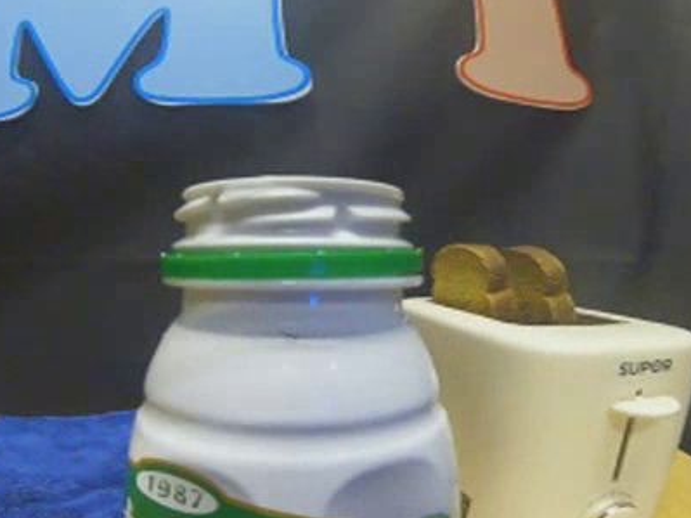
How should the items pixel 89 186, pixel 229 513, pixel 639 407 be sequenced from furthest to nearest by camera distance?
pixel 89 186, pixel 639 407, pixel 229 513

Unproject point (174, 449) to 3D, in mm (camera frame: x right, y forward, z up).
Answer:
(-25, 70, -32)

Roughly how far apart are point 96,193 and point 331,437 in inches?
15.68

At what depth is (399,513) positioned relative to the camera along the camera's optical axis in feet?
0.235

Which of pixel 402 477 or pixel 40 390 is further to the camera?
pixel 40 390

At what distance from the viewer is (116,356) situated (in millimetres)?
411

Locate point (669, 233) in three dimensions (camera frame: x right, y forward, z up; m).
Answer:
(0.357, 0.480, 0.054)

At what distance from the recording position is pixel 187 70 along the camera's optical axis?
405mm

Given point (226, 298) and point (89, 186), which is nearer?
point (226, 298)

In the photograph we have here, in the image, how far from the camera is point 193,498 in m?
0.067

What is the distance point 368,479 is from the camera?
69mm

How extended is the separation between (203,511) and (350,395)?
0.030 m

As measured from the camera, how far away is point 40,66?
0.379m

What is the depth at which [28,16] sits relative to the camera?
371 millimetres

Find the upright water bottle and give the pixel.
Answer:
(288, 470)

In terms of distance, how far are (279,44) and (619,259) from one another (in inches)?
15.33

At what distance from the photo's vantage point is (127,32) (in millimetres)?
392

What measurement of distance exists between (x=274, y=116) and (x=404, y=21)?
0.168 meters
